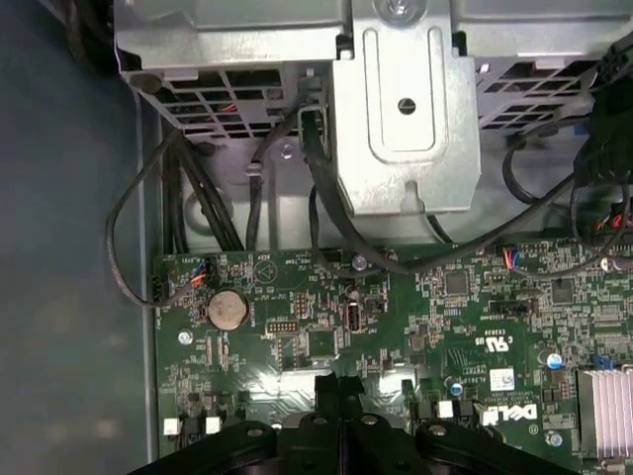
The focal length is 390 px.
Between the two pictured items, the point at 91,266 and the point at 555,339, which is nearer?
the point at 91,266

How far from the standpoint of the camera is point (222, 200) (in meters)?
0.222

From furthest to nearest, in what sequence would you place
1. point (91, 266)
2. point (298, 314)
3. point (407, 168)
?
point (298, 314) → point (91, 266) → point (407, 168)

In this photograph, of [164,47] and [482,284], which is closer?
[164,47]

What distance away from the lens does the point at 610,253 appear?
0.213 meters

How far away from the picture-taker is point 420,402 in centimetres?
20.6

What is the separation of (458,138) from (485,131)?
0.357ft

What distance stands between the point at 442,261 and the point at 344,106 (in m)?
0.107

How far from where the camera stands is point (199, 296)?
0.210 metres

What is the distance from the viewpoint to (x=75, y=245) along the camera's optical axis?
14.5 centimetres

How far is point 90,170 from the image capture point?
15.7cm

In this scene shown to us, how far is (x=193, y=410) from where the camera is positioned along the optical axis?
0.681 ft

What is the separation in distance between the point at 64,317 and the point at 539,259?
0.740 ft

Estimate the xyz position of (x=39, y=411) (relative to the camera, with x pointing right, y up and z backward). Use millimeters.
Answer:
(-88, -53, -122)

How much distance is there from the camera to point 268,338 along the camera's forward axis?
0.210 m

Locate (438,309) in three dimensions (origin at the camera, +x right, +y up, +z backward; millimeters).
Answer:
(66, -36, -212)

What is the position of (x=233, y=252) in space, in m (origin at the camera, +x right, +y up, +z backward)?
(-0.045, -0.006, -0.212)

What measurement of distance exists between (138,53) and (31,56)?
3.3cm

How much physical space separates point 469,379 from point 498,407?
22 mm

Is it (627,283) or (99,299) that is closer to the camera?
(99,299)

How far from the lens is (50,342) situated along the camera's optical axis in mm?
129

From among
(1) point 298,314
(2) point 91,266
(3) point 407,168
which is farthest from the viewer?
(1) point 298,314

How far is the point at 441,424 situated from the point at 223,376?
13.2cm
